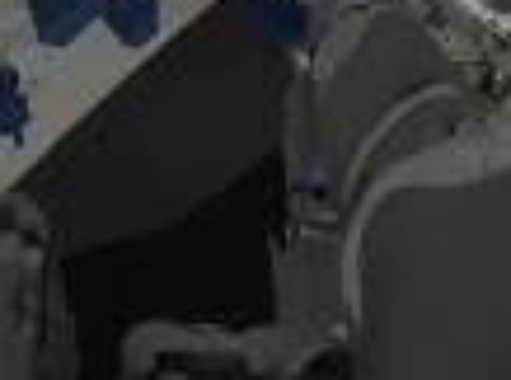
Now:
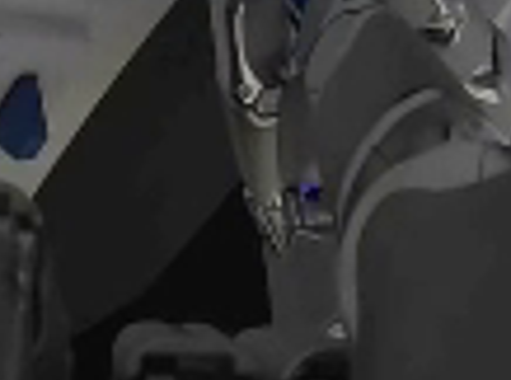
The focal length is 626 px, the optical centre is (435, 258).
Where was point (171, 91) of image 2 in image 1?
[256, 32]
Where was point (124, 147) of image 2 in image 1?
[201, 72]
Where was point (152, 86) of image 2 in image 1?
[242, 22]
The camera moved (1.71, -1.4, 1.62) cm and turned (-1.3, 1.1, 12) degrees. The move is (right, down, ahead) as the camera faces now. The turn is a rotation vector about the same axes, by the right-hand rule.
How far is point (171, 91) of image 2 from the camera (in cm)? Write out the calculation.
In image 1: (256, 32)
Lens distortion: too large to triangulate
Estimated depth ~ 33.8 cm
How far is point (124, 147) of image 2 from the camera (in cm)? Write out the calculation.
In image 1: (201, 72)
Lens distortion: too large to triangulate
Estimated depth ~ 33.7 cm
